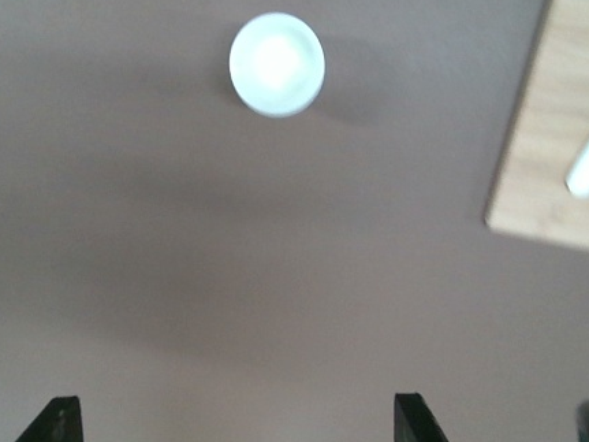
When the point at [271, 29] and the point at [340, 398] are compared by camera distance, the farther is the point at [340, 398].
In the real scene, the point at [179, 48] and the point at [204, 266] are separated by 22.2cm, point to point.
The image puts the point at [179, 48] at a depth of 49.4cm.
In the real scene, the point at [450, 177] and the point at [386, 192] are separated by 6.2cm, point to point.
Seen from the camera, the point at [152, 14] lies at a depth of 48.7cm.
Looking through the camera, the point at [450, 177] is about 50.8cm away.
